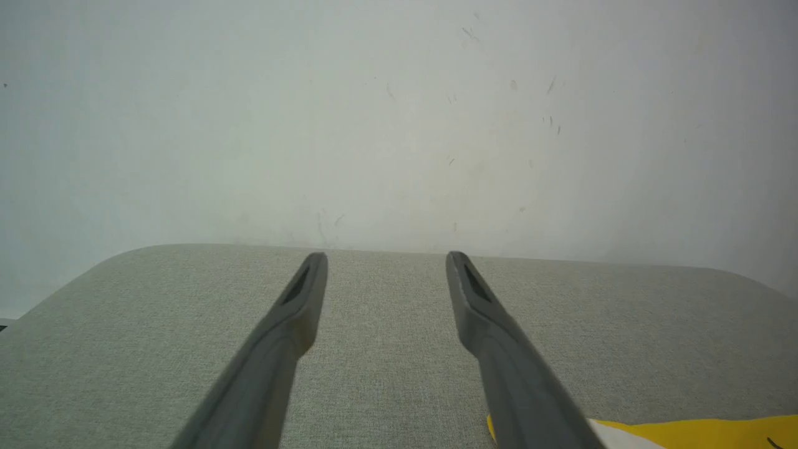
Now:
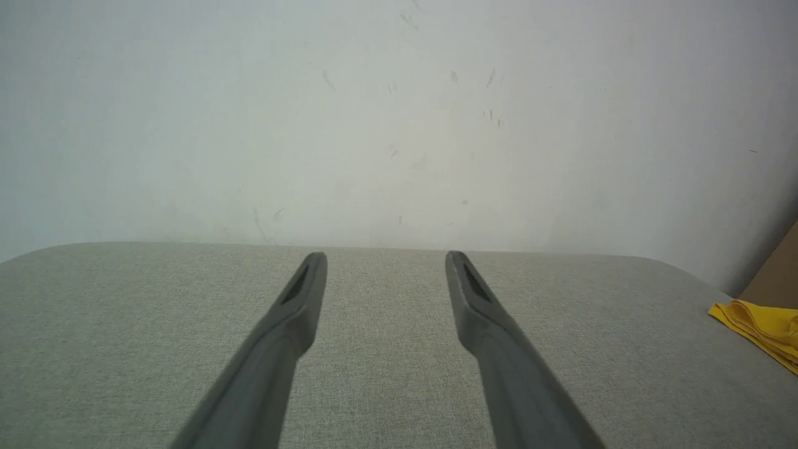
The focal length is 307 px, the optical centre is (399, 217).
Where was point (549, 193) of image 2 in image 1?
[610, 201]
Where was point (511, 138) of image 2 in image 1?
[571, 145]
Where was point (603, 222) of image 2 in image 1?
[669, 232]
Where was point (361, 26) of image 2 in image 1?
[423, 41]
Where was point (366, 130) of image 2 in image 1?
[425, 139]
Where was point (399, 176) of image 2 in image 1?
[456, 184]
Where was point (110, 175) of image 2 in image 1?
[193, 183]
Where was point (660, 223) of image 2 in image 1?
[732, 234]
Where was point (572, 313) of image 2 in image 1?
[644, 324]
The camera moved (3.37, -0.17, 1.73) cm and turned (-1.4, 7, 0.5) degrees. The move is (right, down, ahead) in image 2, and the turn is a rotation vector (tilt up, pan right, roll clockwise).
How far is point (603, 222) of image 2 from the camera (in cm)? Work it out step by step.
Match in image 1: (669, 232)
Lens distortion: too large to triangulate
Estimated depth ≈ 67.6 cm
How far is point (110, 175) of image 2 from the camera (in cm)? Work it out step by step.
Match in image 1: (193, 183)
Lens distortion: too large to triangulate
Estimated depth ≈ 48.1 cm
